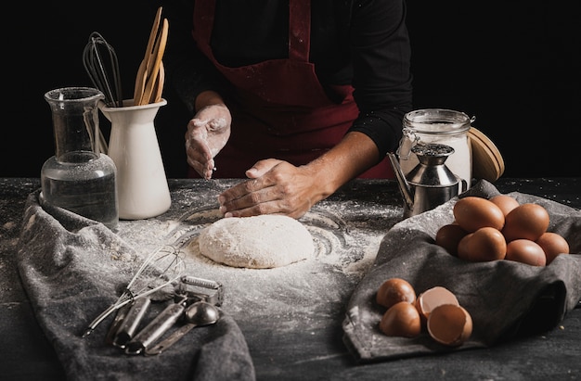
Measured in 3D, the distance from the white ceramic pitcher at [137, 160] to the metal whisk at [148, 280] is 0.28 m.
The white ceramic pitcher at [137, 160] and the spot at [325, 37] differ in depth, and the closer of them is the white ceramic pitcher at [137, 160].
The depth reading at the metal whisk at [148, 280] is 1.73 m.
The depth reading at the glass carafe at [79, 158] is 1.87 m.
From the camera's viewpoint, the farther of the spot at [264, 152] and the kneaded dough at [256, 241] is the spot at [264, 152].
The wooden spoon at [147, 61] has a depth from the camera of 1.89 m.
